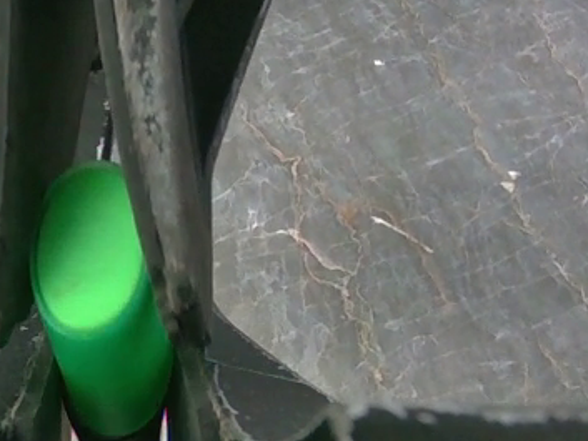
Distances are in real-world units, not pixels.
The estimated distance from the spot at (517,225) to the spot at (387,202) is 5.8 cm.
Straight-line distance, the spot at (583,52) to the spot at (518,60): 2.9 cm.
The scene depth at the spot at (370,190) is 37.6 cm.
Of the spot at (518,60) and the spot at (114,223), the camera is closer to the spot at (114,223).
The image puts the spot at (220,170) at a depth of 40.3 cm.
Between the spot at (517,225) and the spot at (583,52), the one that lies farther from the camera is the spot at (583,52).
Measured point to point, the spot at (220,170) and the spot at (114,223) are 31.7 cm apart.
